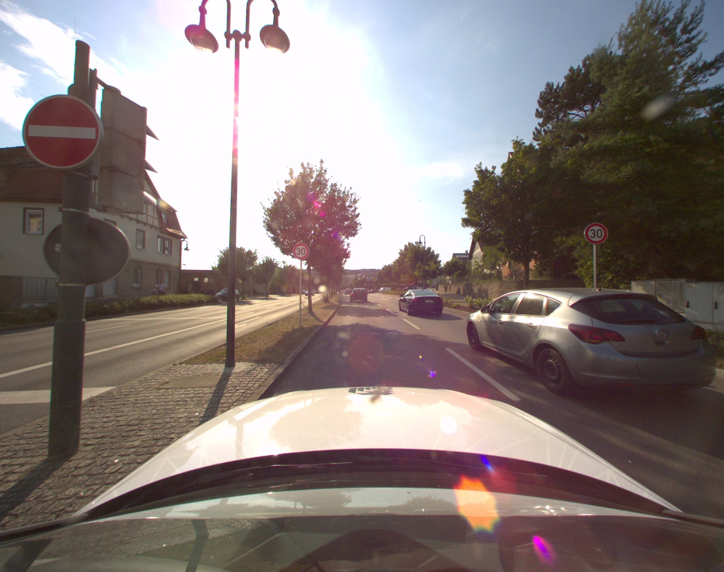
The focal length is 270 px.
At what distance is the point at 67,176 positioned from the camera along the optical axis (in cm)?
228

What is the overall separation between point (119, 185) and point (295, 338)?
5427 millimetres

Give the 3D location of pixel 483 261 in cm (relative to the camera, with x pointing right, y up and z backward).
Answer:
(1289, 253, -3005)

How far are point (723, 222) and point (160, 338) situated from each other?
52.7 ft

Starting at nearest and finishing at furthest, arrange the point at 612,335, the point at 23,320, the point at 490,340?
the point at 612,335 < the point at 490,340 < the point at 23,320

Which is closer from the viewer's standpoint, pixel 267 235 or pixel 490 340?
pixel 490 340

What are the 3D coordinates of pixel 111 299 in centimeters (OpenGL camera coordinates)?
(-1807, -104, -1919)

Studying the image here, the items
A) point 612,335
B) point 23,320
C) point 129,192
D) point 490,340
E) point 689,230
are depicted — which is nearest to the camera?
point 129,192

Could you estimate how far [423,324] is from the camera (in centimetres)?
1072

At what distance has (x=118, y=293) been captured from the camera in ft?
65.2

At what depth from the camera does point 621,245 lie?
9.72 meters

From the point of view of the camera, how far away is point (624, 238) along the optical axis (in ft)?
35.1

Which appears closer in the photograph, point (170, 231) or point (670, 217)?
point (670, 217)

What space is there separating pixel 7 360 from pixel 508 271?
33723mm

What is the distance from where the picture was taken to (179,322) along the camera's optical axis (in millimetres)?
12790

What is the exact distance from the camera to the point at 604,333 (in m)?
3.15

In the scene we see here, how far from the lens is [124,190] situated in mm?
2659

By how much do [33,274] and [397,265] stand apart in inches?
1563

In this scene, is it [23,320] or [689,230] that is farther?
[23,320]

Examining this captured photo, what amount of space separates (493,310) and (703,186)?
9.20 metres

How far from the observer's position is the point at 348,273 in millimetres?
59814

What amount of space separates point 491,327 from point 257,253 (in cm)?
3768

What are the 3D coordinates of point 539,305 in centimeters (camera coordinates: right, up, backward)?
(279, -34, -438)
